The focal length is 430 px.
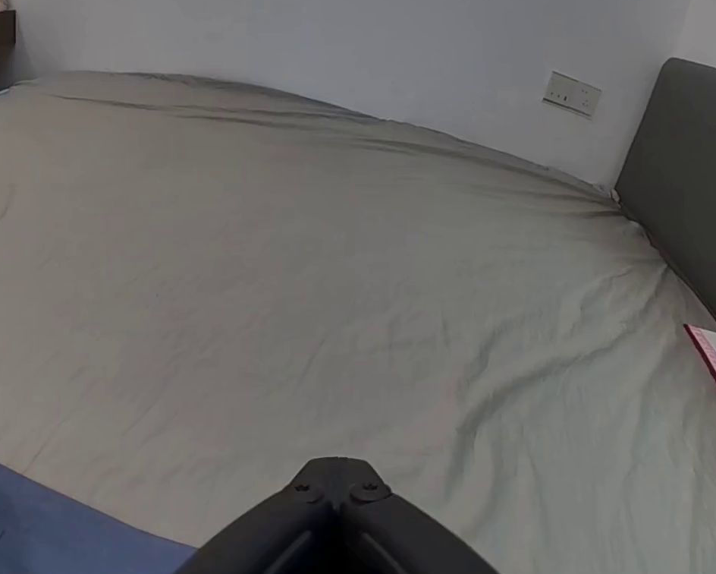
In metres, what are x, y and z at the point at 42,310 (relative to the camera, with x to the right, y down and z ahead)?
(-0.344, 0.027, 0.386)

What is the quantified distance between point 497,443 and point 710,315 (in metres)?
0.728

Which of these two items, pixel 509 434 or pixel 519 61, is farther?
pixel 519 61

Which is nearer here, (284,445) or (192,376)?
(284,445)

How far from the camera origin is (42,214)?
0.519 m

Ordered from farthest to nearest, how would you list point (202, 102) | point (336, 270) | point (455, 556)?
point (202, 102), point (336, 270), point (455, 556)

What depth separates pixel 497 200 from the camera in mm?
915

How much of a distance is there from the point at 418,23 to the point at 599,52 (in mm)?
564

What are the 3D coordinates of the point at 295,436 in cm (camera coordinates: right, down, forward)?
(-5.4, 13.0, 35.6)

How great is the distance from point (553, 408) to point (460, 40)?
42.58 inches

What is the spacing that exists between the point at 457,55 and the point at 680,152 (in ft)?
2.274

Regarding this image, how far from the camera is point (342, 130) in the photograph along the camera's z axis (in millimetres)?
1067

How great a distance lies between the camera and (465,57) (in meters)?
1.130

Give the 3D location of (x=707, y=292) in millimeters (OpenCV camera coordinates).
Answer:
(784, 16, 761)

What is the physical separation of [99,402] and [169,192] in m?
0.410

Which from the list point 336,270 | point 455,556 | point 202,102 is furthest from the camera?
point 202,102

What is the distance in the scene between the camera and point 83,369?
0.349 metres

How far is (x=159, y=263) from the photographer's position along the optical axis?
498 mm

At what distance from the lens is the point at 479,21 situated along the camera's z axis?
3.487 ft

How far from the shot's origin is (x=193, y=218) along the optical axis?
23.34 inches

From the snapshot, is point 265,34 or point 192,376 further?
point 265,34

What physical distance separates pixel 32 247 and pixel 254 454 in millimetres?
410

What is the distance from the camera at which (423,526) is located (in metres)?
0.076
